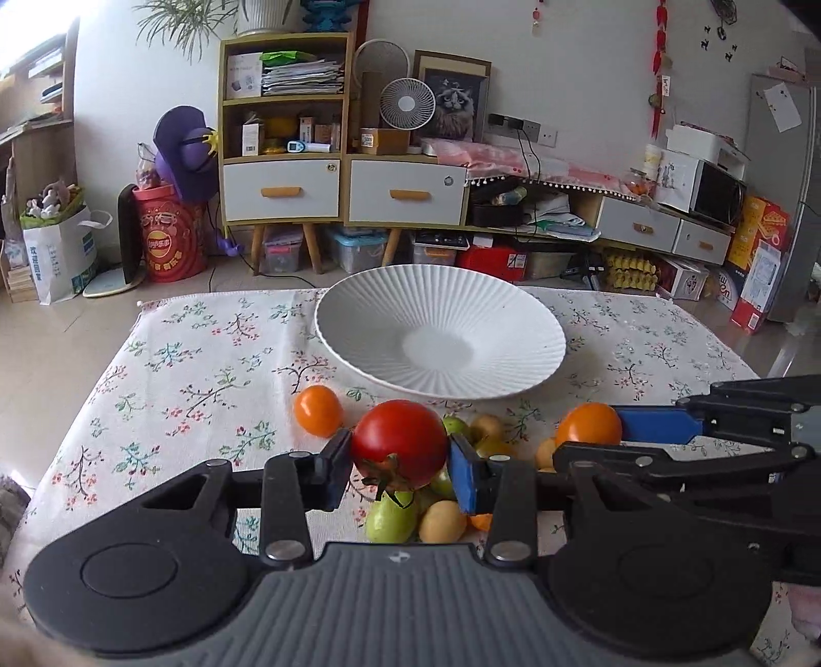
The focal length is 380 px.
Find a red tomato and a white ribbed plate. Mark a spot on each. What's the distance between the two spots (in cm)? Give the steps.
Red tomato: at (400, 440), depth: about 13.7 cm
White ribbed plate: at (426, 330), depth: about 35.1 cm
Gap across the image: about 5.7 cm
Depth gap = 35.1 - 13.7 = 21.4 cm
Distance = sqrt(gap across the image^2 + depth gap^2) = sqrt(5.7^2 + 21.4^2) = 22.1 cm
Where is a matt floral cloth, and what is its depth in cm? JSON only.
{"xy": [206, 376], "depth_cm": 28.7}
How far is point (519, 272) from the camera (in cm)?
128.7
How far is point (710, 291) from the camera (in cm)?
145.5
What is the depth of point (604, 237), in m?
1.236
